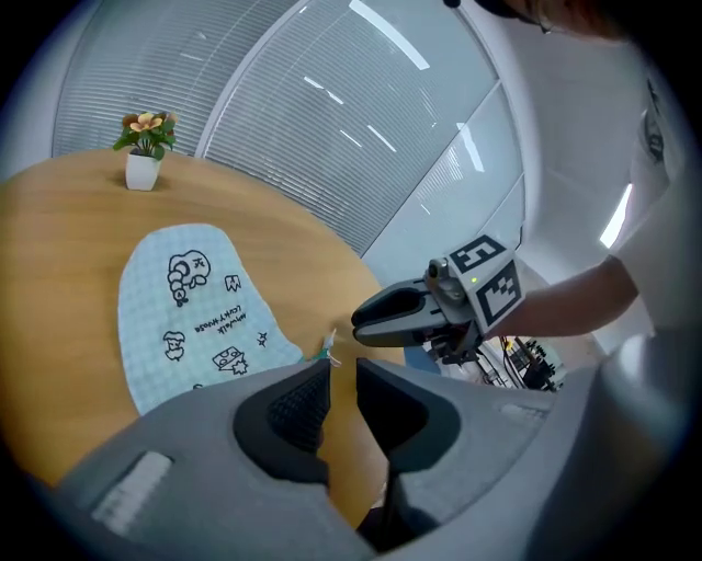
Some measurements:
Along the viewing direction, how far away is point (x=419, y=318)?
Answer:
about 6.6 inches
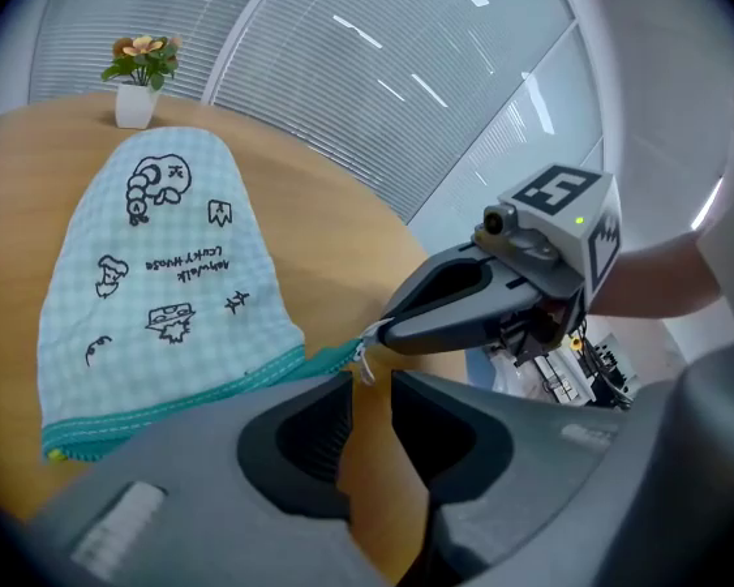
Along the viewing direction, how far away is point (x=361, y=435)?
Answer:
about 4.4 inches
